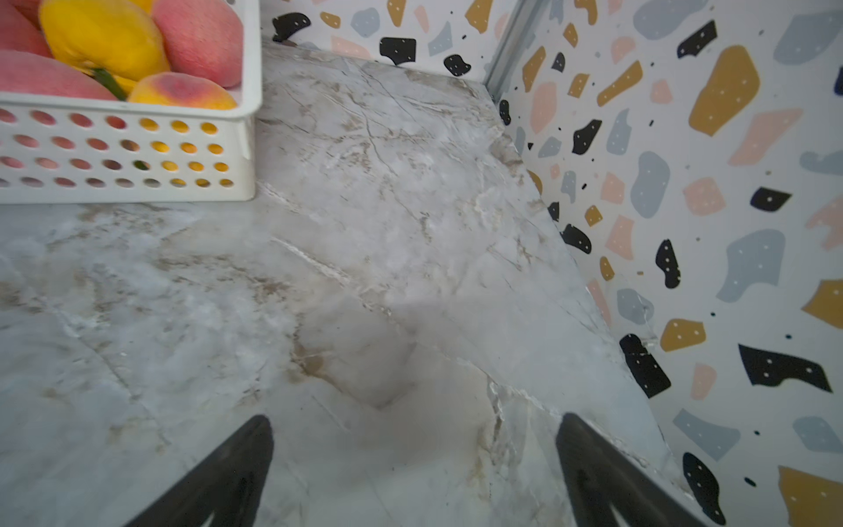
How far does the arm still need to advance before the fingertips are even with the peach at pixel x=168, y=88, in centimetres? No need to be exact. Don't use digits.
Fifteen centimetres
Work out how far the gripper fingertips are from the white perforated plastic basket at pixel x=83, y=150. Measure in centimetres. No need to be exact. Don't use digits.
Twenty-four centimetres
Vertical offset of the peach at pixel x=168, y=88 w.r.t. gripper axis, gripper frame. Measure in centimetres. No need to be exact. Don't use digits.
Up: ten centimetres
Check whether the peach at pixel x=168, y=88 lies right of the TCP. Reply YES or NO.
NO
